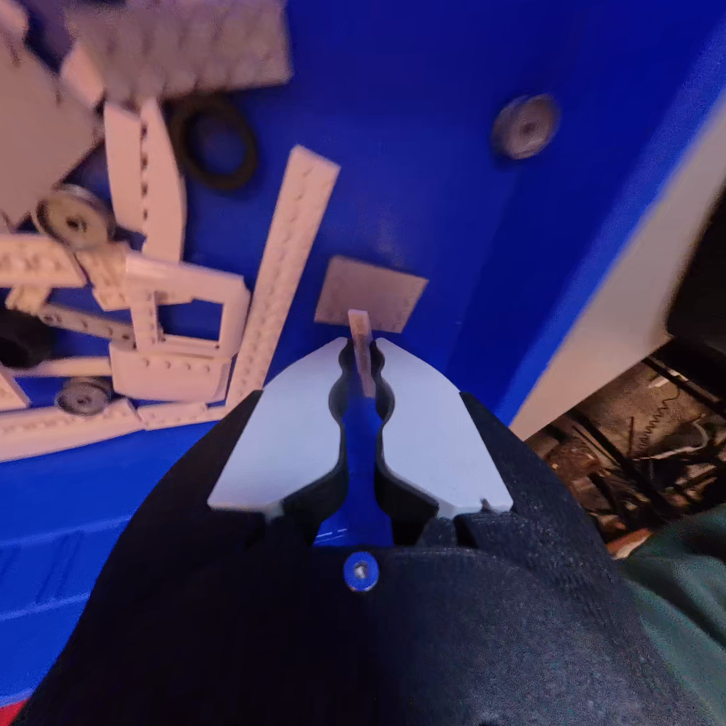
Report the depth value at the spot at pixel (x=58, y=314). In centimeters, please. Somewhere near 11.2 cm.
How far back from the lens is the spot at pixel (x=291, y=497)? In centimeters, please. Its depth is about 6.5 cm.
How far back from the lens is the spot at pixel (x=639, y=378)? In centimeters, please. It's 176.1 cm away.
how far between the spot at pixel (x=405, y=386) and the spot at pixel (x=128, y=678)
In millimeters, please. approx 81 mm
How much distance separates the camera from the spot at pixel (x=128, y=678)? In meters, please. The spot at pixel (x=128, y=678) sits about 0.039 m away.
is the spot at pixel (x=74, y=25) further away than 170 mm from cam no
